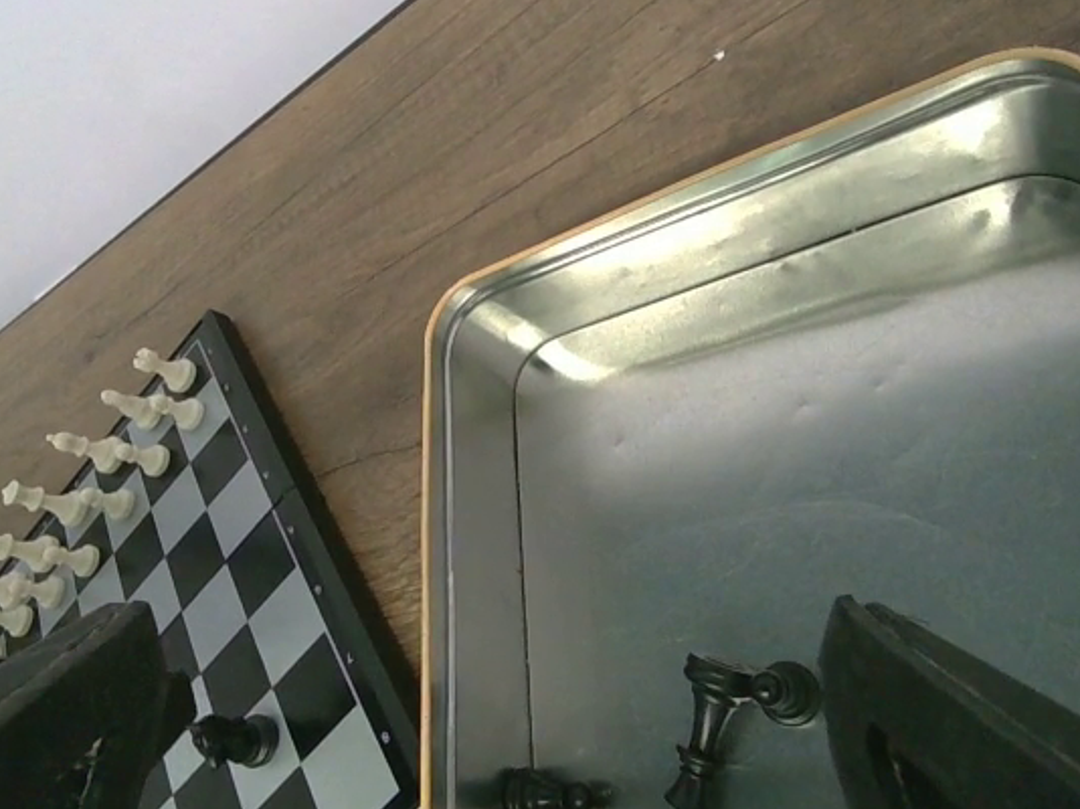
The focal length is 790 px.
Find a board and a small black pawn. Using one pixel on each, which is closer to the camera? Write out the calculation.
Board: pixel (227, 545), depth ≈ 34.0 cm
Small black pawn: pixel (227, 741), depth ≈ 27.8 cm
Comparison: 27.8 < 34.0
Closer: small black pawn
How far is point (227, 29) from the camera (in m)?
0.482
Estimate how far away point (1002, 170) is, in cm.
21.0
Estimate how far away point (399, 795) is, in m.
0.245
